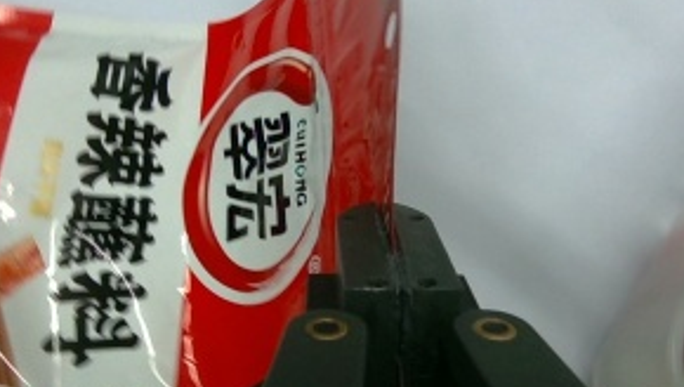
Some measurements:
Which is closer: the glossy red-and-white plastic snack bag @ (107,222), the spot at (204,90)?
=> Should be the glossy red-and-white plastic snack bag @ (107,222).
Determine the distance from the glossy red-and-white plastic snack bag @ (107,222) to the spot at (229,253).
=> 1.6 inches
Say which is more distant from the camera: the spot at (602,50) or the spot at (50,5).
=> The spot at (602,50) is further away.
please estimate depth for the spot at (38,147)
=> Around 6.5 inches.
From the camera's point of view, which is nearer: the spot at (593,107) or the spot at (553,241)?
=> The closer one is the spot at (553,241).
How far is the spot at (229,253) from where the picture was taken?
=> Approximately 6.5 inches.
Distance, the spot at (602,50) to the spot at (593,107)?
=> 1.3 inches
